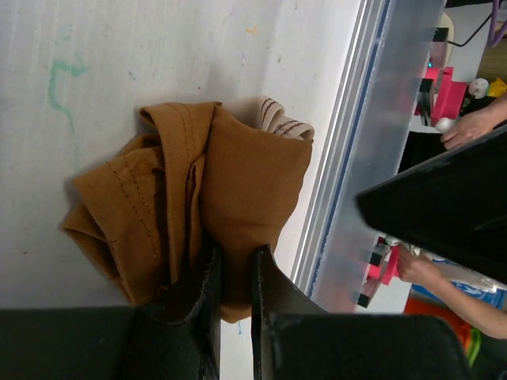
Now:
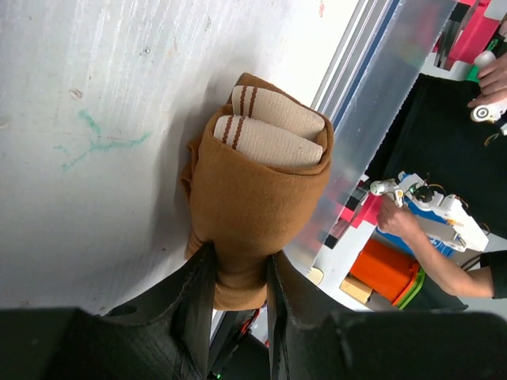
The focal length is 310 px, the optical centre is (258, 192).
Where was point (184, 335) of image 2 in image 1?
on the gripper
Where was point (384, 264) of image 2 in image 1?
hidden
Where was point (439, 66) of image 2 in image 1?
[426, 124]
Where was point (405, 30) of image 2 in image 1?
[378, 113]
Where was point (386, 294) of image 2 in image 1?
hidden
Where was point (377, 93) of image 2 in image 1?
[369, 162]
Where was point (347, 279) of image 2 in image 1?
hidden
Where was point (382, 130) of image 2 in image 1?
hidden
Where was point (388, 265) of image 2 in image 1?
hidden
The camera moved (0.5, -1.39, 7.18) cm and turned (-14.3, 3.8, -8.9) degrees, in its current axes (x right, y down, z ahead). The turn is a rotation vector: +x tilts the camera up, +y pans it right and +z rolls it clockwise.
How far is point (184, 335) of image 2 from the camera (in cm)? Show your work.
Same point in image 1: it moves with the camera, so can't triangulate
Estimated depth ≈ 7.2 cm
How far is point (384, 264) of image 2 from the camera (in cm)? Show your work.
Same point in image 1: hidden, so can't triangulate
Estimated depth ≈ 186.4 cm
